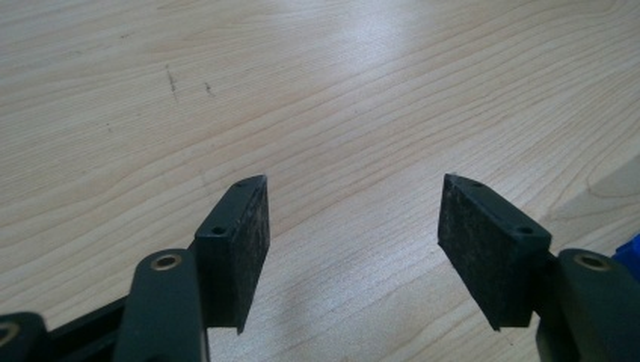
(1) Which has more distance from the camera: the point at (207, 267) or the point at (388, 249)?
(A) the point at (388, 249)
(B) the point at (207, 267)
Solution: (A)
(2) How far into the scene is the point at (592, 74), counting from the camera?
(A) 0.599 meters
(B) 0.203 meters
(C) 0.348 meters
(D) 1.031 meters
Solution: (B)
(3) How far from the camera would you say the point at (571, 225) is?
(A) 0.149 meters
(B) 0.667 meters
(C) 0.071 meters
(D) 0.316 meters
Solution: (A)
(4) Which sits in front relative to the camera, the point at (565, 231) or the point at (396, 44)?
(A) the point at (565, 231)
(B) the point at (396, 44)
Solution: (A)
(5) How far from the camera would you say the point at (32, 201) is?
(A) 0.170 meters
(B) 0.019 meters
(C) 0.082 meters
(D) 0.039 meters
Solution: (A)
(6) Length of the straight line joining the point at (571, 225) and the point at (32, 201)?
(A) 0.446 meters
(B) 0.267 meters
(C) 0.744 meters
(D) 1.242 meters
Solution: (B)
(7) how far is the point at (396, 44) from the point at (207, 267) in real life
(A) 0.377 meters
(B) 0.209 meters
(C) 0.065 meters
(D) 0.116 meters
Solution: (B)
